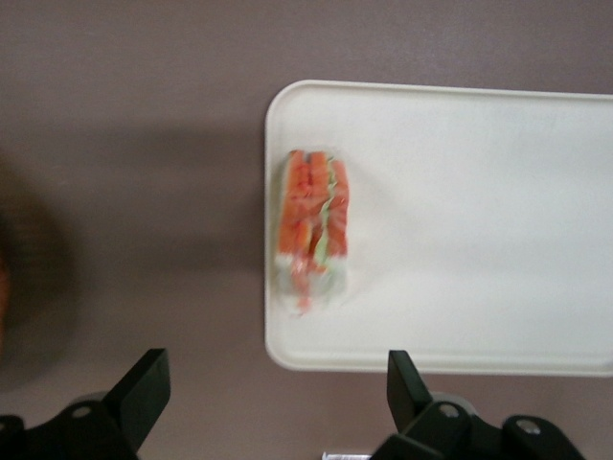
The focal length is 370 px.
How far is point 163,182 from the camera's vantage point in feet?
1.04

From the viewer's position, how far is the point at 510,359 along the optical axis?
382mm

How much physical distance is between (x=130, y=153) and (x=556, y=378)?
474 millimetres

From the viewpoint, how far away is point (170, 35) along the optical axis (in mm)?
279

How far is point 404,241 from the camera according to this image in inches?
13.22

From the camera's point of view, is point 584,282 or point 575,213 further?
point 584,282

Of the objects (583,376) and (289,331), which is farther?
(583,376)

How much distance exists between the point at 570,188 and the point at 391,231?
0.16m

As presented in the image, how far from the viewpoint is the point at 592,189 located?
0.32 metres

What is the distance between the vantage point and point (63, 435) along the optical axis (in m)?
0.10

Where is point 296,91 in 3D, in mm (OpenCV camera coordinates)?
(-10, -113, 293)

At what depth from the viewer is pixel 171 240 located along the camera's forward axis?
0.33 metres

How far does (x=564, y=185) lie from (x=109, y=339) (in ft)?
1.47

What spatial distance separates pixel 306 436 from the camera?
16.36 inches

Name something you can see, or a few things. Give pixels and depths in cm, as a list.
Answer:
- tray (460,220): 33.1 cm

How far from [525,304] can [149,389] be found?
35.3 centimetres

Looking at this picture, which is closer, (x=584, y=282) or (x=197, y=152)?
(x=197, y=152)

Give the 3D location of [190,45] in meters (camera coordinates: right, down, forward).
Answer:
(-0.091, -0.145, 0.282)
